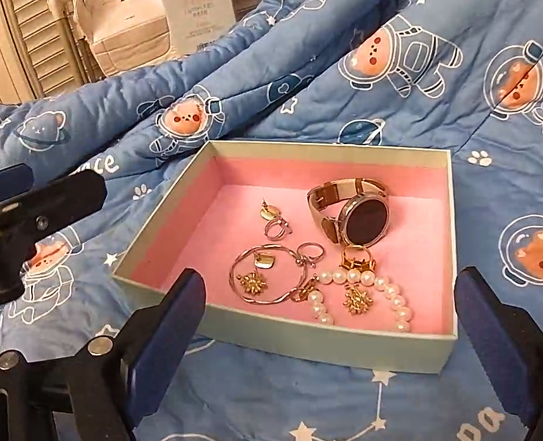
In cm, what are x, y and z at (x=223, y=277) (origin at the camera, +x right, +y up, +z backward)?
(-3.5, -4.2, -25.8)

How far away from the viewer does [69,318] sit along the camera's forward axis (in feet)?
0.798

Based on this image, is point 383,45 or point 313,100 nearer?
point 383,45

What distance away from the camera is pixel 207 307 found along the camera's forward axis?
18.7 centimetres

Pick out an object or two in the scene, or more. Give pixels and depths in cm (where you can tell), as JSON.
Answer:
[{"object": "pearl bracelet", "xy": [389, 292]}, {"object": "watch", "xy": [356, 213], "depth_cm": 23.2}, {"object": "shallow box", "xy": [188, 198], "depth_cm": 28.5}, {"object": "thin bangle", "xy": [263, 277]}]

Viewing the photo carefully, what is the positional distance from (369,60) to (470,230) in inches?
6.94

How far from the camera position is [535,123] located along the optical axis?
0.261 m

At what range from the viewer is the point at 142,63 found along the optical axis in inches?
43.15

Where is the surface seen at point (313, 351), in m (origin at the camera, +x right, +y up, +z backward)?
(0.021, -0.071, -0.187)

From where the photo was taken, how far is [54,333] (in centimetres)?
23.5

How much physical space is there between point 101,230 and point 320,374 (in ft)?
0.740

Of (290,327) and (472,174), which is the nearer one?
(290,327)

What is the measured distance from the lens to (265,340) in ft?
0.638

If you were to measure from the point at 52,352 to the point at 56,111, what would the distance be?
0.231 meters

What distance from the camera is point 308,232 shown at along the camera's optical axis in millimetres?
272

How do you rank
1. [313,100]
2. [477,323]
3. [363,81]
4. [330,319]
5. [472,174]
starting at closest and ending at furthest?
[477,323] < [330,319] < [472,174] < [363,81] < [313,100]

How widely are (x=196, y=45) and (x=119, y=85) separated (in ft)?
0.873

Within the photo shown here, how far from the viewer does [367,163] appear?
26.5cm
